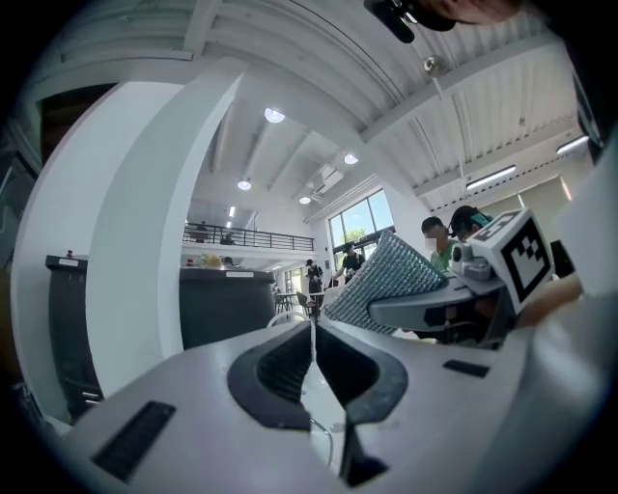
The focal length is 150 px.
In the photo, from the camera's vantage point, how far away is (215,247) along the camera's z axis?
5.190 meters

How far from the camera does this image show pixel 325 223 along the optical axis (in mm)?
7034

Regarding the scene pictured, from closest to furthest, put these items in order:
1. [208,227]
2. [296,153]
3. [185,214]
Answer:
[185,214] → [296,153] → [208,227]

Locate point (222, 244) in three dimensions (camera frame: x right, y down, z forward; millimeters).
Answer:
(-3608, -105, 5417)

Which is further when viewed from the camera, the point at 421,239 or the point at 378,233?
the point at 378,233

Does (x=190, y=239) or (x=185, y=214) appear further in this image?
(x=190, y=239)

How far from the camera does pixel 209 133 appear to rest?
19.39 inches

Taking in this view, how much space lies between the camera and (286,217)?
22.829 feet

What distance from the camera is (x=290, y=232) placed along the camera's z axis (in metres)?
7.123

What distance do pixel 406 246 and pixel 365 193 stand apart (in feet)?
19.912

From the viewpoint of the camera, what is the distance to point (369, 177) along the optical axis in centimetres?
451.3

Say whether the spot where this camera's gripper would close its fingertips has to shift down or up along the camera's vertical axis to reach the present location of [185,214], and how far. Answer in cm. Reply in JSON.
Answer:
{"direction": "up", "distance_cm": 18.0}

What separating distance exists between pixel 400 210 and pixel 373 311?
5.053 m

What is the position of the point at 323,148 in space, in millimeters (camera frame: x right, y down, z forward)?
(464, -3464, 4475)

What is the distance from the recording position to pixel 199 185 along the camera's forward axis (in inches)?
183.74

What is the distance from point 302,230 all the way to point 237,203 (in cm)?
343.9

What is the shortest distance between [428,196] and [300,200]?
507.4 cm

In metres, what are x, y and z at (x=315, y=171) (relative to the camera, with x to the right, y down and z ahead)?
(0.188, -3.097, 5.503)

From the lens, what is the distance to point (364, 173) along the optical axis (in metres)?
4.678

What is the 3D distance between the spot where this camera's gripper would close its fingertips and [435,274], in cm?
12.7

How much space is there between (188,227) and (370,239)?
746.8 centimetres

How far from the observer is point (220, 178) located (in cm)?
500.7

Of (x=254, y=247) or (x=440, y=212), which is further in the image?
(x=254, y=247)

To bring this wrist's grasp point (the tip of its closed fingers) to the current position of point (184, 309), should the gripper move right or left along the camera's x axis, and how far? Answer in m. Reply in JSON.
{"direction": "left", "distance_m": 0.520}

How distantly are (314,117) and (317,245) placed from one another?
642.9cm

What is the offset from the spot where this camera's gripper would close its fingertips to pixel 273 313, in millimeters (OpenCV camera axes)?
(-215, 318, 650)

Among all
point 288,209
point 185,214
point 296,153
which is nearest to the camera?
point 185,214
